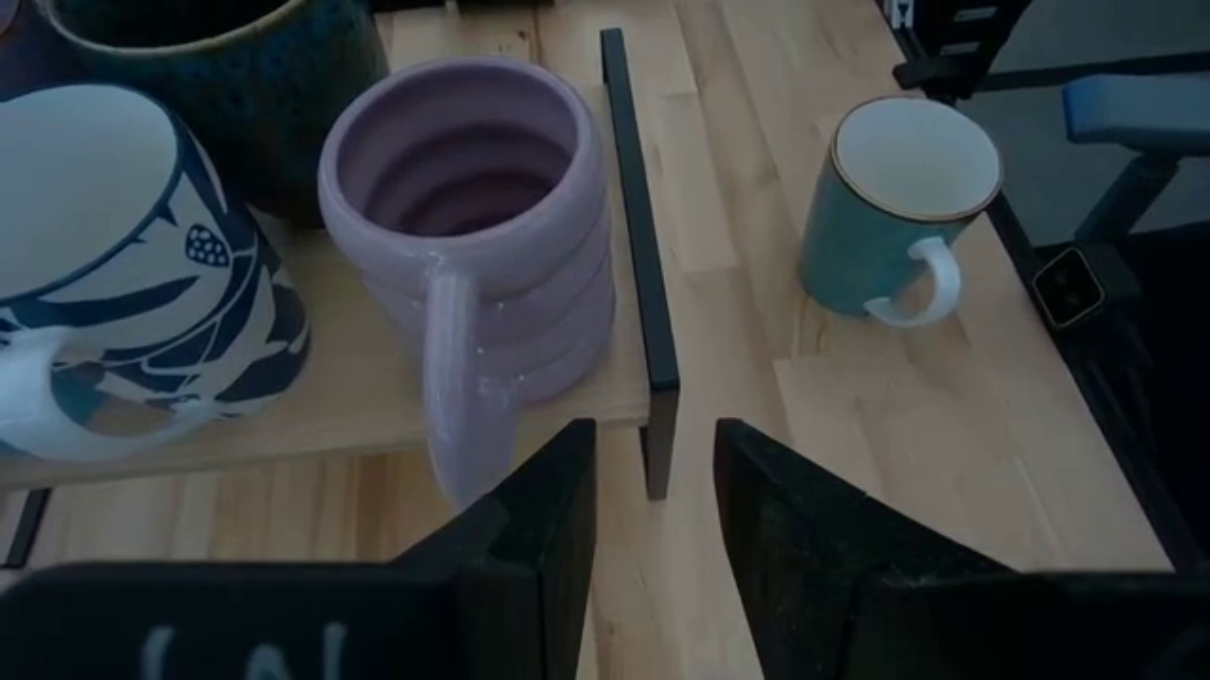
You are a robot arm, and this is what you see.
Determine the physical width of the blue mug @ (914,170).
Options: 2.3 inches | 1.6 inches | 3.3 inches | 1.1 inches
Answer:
3.3 inches
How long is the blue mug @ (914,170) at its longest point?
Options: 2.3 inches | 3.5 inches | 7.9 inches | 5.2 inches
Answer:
5.2 inches
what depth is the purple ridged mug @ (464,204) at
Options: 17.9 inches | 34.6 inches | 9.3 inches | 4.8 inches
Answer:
9.3 inches
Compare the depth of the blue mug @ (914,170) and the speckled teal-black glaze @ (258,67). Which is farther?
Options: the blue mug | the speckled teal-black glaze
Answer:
the blue mug
